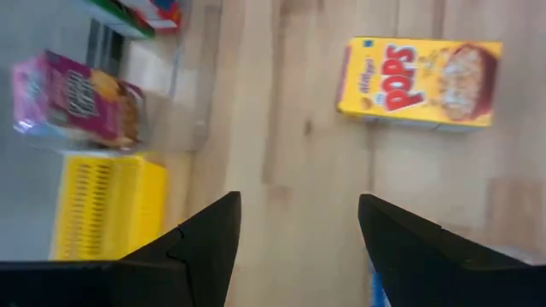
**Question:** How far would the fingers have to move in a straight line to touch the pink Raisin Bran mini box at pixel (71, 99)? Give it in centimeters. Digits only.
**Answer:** 26.2

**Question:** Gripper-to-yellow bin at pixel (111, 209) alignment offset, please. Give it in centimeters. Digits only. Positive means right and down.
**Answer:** [-23.1, +13.7]

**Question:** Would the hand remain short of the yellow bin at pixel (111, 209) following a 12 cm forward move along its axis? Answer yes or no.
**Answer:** Yes.

